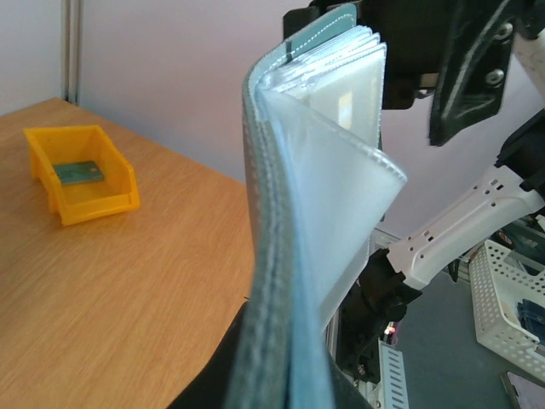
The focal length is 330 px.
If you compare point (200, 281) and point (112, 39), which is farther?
point (112, 39)

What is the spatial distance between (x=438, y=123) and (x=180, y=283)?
461mm

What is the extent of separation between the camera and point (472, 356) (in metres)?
0.613

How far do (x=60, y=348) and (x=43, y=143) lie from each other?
34.6 cm

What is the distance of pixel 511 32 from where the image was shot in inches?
5.71

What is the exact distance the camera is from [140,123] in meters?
0.810

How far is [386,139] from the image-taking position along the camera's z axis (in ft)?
2.322

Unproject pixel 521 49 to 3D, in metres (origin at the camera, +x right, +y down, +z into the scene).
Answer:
(0.219, -0.133, 0.288)

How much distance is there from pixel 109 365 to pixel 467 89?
0.442 metres

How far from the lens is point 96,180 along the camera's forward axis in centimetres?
60.8

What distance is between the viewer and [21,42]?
0.629 meters

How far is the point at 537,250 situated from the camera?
1.159m

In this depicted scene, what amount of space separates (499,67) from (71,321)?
0.487 m

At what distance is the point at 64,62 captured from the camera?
0.748m

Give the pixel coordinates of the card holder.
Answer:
(285, 221)

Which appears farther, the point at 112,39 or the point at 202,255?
the point at 112,39

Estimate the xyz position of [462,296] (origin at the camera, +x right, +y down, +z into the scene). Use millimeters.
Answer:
(437, 213, 748)

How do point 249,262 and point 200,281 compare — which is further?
point 249,262
